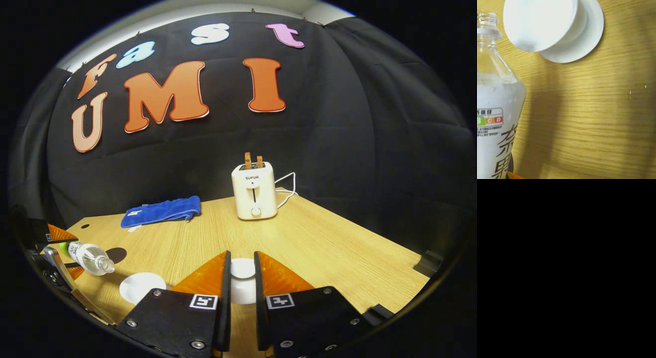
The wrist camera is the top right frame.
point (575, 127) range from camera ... 152 millimeters
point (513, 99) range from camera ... 78 millimeters
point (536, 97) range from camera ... 182 millimeters
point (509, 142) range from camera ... 87 millimeters
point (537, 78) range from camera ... 180 millimeters
